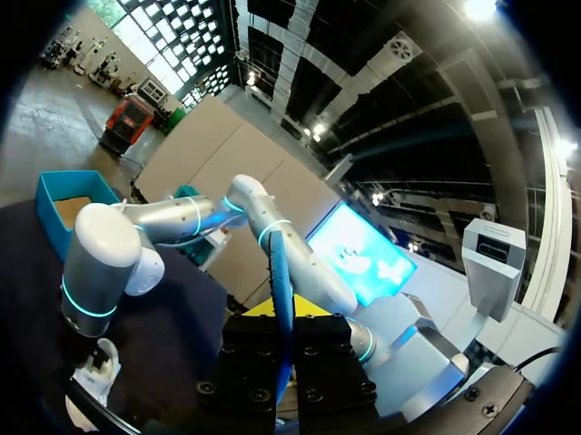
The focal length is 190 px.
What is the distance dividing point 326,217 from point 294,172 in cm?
63.3

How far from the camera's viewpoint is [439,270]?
6.940ft

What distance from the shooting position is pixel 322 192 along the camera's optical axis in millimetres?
2180

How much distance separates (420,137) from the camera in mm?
3468

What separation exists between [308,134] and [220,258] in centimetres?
660.8

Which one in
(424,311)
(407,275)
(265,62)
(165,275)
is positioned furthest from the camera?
(265,62)

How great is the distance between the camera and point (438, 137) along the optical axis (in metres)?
3.025

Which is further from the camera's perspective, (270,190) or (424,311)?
(270,190)

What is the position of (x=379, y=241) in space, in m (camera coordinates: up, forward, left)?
(-0.191, 1.725, -0.887)

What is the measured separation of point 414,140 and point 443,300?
3.767 meters

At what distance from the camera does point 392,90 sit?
3121mm

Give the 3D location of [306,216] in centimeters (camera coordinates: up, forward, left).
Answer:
(6.8, 219.1, -19.8)

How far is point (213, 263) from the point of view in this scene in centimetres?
218.3

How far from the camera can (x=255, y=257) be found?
2198 mm

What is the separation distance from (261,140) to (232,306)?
2.117m

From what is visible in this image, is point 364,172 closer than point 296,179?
No

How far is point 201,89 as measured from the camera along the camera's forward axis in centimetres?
567.6

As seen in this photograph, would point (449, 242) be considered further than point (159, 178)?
Yes

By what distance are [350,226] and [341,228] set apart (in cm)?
9.8

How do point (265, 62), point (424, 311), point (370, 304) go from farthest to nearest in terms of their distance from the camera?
point (265, 62), point (370, 304), point (424, 311)

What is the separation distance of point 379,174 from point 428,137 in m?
2.827

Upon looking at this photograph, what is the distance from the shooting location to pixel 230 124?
2.173 metres

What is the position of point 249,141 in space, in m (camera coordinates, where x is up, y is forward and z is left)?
(0.991, 2.189, 0.491)
